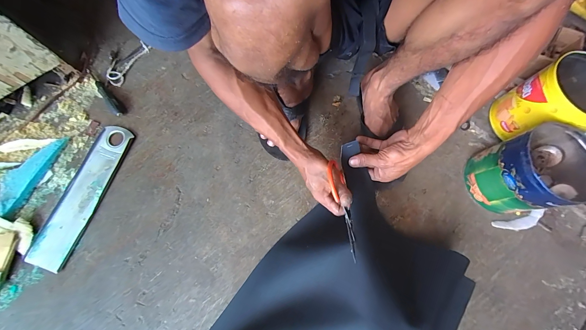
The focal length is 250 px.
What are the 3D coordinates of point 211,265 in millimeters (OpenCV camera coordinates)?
(-165, 201, 507)

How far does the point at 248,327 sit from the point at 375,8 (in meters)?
0.563

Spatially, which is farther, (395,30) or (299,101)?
(299,101)

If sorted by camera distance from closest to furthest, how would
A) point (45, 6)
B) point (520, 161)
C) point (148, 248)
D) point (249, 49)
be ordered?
point (249, 49) < point (520, 161) < point (148, 248) < point (45, 6)

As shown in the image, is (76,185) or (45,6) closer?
(76,185)

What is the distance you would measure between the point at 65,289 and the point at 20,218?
0.166m

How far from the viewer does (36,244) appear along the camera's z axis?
1.616 feet

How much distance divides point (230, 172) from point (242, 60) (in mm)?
364

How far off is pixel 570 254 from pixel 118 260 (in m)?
0.946

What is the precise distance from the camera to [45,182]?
20.79 inches

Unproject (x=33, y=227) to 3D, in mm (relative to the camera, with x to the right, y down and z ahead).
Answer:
(-518, 125, 504)

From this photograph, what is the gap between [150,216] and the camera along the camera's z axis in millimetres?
524

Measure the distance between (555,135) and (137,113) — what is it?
895 millimetres

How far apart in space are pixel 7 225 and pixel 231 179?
0.430 metres

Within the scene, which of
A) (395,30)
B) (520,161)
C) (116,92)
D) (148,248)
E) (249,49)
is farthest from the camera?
(116,92)

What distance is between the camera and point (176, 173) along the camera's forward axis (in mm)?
552

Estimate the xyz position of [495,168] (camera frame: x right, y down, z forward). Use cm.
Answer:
(40.2, 0.7, 50.1)

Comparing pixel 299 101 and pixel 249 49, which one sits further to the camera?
pixel 299 101

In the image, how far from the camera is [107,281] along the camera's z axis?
1.601 feet

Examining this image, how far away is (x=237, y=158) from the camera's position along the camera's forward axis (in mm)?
567

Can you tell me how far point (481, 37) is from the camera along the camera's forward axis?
0.293 meters

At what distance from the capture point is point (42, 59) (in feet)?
1.689

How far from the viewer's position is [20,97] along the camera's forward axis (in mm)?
564
